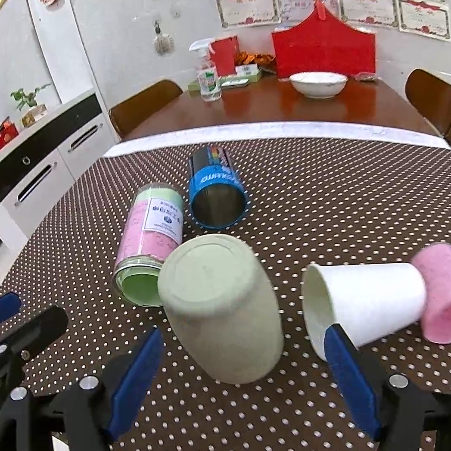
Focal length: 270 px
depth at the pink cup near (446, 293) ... 15.7 cm
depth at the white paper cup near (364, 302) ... 16.1 cm
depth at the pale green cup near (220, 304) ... 13.2 cm
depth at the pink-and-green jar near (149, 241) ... 23.7 cm
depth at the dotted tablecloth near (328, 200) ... 32.7 cm
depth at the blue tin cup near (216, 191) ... 29.1 cm
